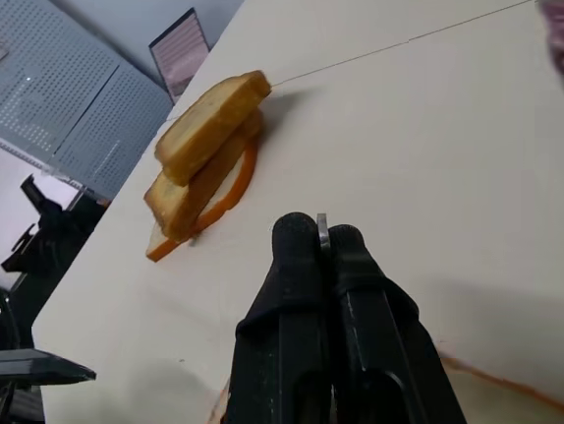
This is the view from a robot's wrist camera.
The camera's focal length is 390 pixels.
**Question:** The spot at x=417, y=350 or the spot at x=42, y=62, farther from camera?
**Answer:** The spot at x=42, y=62.

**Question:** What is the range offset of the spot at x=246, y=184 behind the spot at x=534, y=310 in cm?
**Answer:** 20.3 centimeters.

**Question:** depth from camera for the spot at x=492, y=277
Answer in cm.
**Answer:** 14.5 centimeters.

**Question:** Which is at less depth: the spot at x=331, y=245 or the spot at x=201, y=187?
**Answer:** The spot at x=331, y=245.

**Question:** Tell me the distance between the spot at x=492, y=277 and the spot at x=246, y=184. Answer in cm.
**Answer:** 22.2 centimeters.

